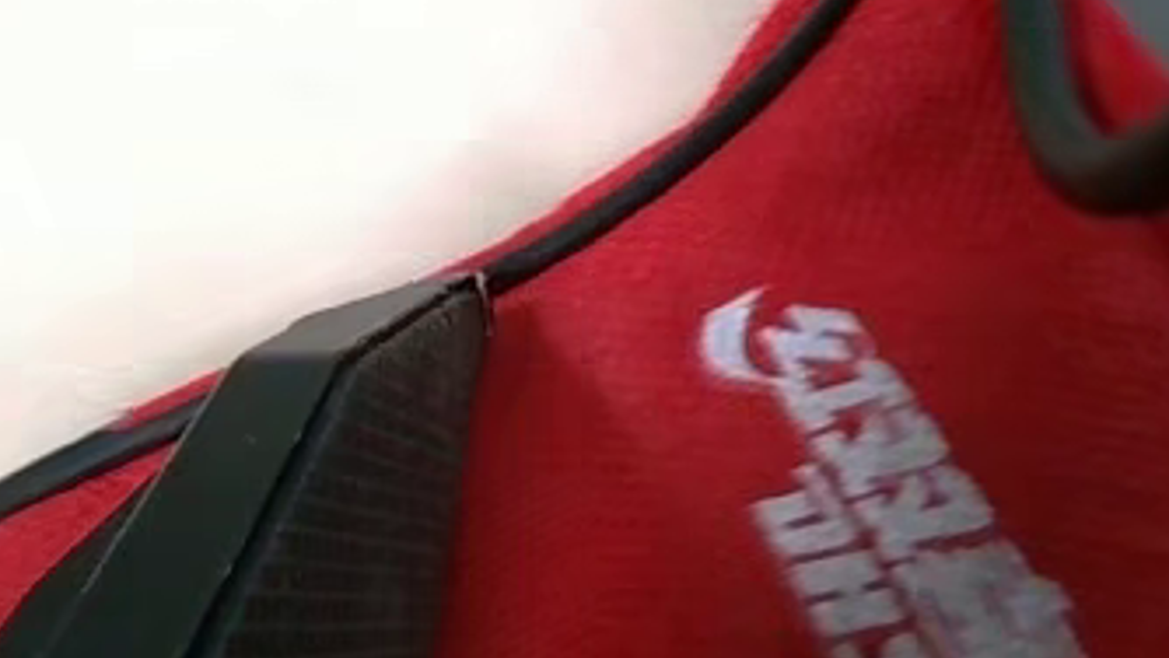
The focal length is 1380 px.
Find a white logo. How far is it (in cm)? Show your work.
Location: (925, 607)
Edge pixels: (776, 555), (950, 465)
Span in the image = sqrt((950 - 776)^2 + (555 - 465)^2) = 196 px
Real span ≈ 1.3 cm
Depth = focal length * real span / span in the image = 1380 * 1.3 / 196 = 9.2 cm
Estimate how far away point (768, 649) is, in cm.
9.0
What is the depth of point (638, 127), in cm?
12.3
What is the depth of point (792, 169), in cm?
10.7
